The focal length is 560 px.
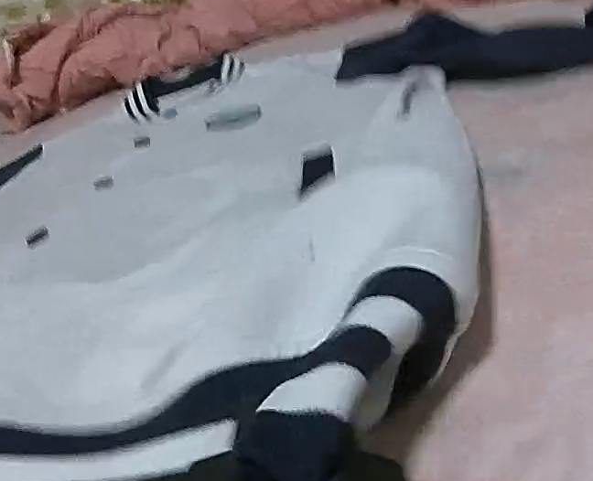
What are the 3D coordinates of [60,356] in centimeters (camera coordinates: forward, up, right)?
(18.9, -4.1, -8.6)

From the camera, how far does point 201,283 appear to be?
8.20 inches

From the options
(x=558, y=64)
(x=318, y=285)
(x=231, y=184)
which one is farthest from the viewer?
(x=558, y=64)

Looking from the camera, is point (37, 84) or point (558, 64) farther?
point (37, 84)

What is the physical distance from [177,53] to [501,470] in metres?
1.105

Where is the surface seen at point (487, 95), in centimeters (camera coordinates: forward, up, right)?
(37.4, 10.3, 13.5)

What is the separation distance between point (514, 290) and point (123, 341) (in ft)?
0.424

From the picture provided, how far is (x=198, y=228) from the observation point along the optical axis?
28.4cm

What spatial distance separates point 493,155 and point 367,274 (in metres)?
0.154

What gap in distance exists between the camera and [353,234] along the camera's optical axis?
0.578 feet

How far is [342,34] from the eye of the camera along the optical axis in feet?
2.814

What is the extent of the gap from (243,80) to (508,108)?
0.428 m

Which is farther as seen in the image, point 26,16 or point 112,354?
point 26,16

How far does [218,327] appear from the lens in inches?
6.64

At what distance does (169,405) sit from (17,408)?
0.060m

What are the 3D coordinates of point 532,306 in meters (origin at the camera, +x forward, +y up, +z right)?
(0.156, -0.019, 0.070)

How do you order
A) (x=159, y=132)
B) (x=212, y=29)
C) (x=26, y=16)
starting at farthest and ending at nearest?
1. (x=26, y=16)
2. (x=212, y=29)
3. (x=159, y=132)

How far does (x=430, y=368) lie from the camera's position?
0.423ft

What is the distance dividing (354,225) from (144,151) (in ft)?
1.242

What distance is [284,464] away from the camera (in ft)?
0.322

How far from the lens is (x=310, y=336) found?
0.143 m

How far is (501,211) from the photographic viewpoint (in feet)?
0.695

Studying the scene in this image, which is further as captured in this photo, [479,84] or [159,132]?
[159,132]
